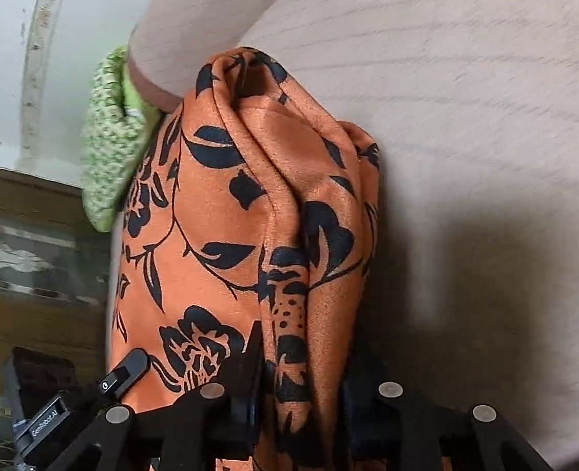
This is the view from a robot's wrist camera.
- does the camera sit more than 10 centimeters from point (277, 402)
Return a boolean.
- False
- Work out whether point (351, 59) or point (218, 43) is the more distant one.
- Point (218, 43)
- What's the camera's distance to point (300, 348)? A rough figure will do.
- 8 centimeters
